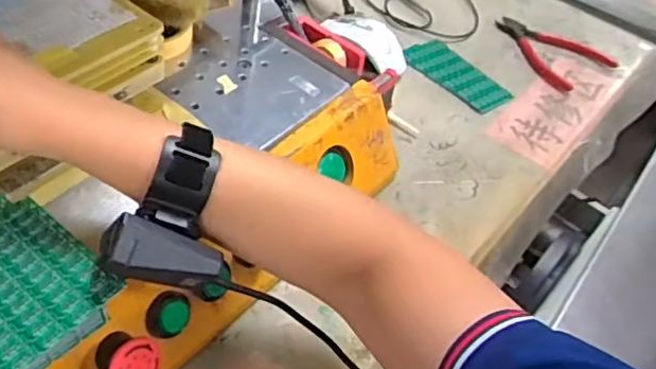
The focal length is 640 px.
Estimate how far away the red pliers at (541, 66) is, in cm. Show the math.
Edge pixels: (495, 21), (617, 67)
Actual span across the view ≈ 16.5 cm
Span in the image = √((617 - 495)² + (67 - 21)²) = 130 px
Depth = focal length · actual span / span in the image = 640 · 16.5 / 130 = 81.2 cm
